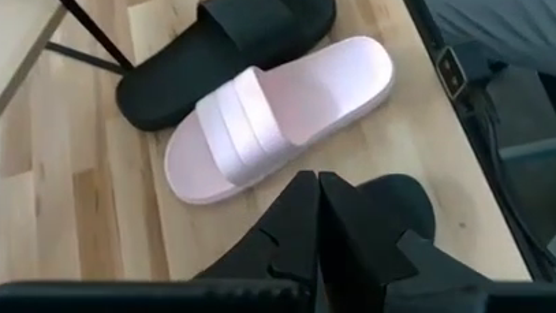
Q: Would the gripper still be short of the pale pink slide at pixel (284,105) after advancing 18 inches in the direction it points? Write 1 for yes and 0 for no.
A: 0
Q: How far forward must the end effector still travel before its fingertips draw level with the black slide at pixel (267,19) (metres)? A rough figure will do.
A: 0.36
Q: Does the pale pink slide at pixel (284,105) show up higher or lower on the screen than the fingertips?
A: higher
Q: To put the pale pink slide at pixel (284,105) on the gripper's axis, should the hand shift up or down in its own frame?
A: down
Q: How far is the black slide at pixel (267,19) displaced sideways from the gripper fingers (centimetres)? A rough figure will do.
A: left by 3
